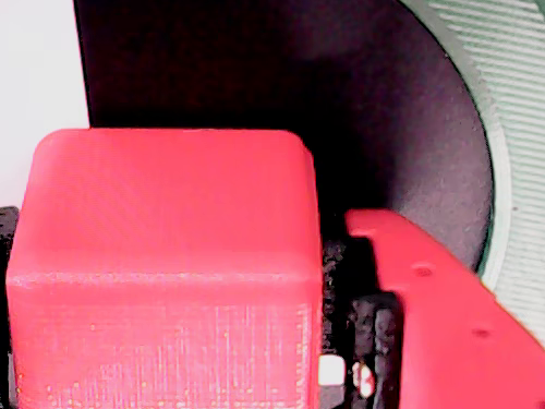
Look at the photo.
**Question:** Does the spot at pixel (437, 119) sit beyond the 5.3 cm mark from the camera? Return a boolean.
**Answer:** true

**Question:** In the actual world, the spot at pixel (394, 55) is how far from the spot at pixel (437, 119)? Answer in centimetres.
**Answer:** 1.4

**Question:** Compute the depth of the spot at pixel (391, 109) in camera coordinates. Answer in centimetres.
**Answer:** 12.1

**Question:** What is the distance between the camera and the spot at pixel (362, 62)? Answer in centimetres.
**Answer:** 11.8

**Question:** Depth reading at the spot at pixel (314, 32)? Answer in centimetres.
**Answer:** 11.6

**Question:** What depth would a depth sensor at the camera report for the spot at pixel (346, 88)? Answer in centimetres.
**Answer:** 12.0

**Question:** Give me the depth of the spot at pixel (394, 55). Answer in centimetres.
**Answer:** 11.7

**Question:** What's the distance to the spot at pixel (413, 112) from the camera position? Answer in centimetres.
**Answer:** 12.1

